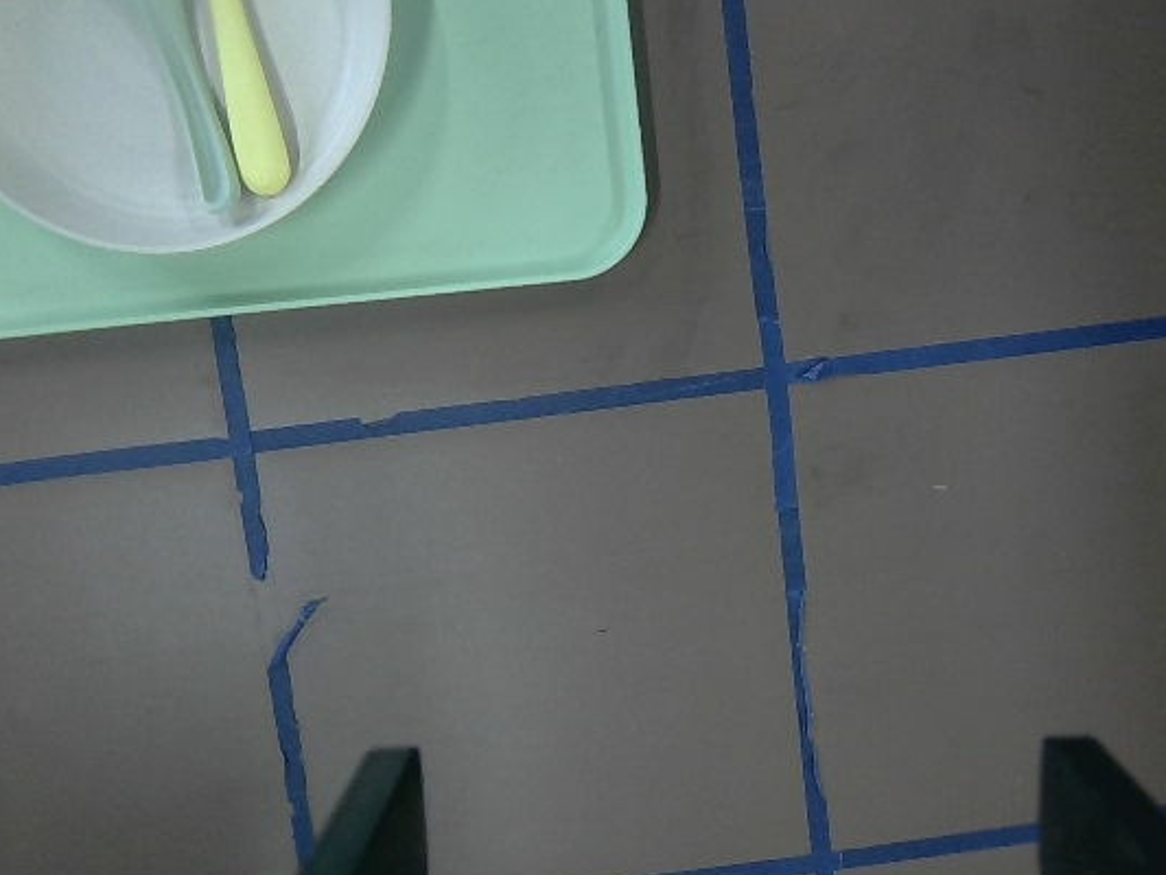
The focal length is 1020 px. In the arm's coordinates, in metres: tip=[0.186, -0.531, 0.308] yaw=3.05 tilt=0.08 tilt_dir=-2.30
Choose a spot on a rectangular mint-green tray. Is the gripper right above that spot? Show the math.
Rectangular mint-green tray: pixel (493, 173)
Going straight down, the gripper lands at: (652, 497)
Offset right in the picture ≈ -0.067 m
Offset up in the picture ≈ 0.149 m
Picture right, in the arm's axes = (cos(yaw), sin(yaw)) = (cos(3.05), sin(3.05)) = (-0.996, 0.091)
Picture up, in the arm's axes = (-sin(yaw), cos(yaw)) = (-0.091, -0.996)
Move = offset right · picture right + offset up · picture up = -0.067 · (-0.996, 0.091) + 0.149 · (-0.091, -0.996) = (0.053, -0.155) m
Target = tip + move = (0.186, -0.531) + (0.053, -0.155) = (0.239, -0.686) m
Length of the move = √(0.053² + (-0.155)²) = 0.164 m
Lined up (within 0.02 m)? 0.164 ≥ 0.02, so no
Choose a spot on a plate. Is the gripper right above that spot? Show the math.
Plate: pixel (64, 119)
Going straight down, the gripper lands at: (652, 497)
Offset right in the picture ≈ -0.249 m
Offset up in the picture ≈ 0.175 m
Picture right, in the arm's axes = (cos(yaw), sin(yaw)) = (cos(3.05), sin(3.05)) = (-0.996, 0.091)
Picture up, in the arm's axes = (-sin(yaw), cos(yaw)) = (-0.091, -0.996)
Move = offset right · picture right + offset up · picture up = -0.249 · (-0.996, 0.091) + 0.175 · (-0.091, -0.996) = (0.232, -0.197) m
Target = tip + move = (0.186, -0.531) + (0.232, -0.197) = (0.418, -0.728) m
Length of the move = √(0.232² + (-0.197)²) = 0.304 m
Lined up (within 0.02 m)? 0.304 ≥ 0.02, so no
